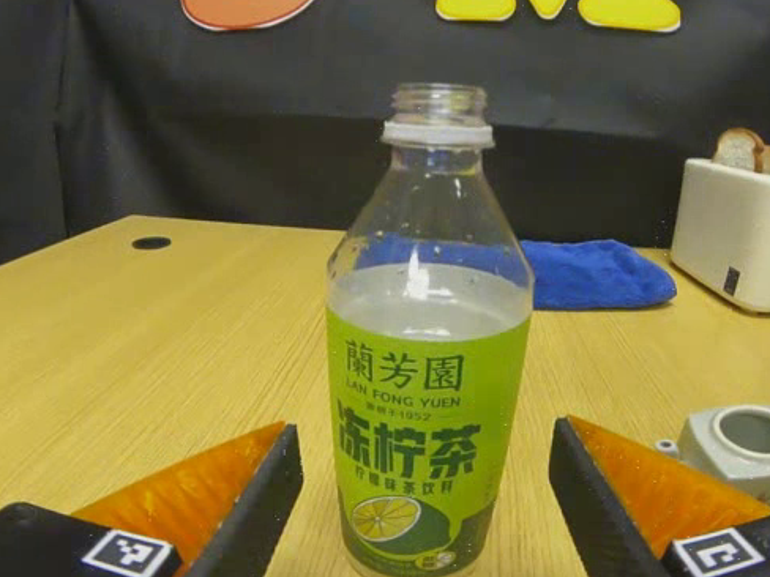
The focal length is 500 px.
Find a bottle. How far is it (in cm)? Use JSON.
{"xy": [428, 268], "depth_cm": 12.2}
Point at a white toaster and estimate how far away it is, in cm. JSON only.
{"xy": [750, 245], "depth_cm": 41.2}
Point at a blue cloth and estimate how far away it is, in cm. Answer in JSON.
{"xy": [595, 276], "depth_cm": 47.3}
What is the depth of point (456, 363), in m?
0.119
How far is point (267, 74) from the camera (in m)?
0.653
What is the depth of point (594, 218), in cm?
62.8
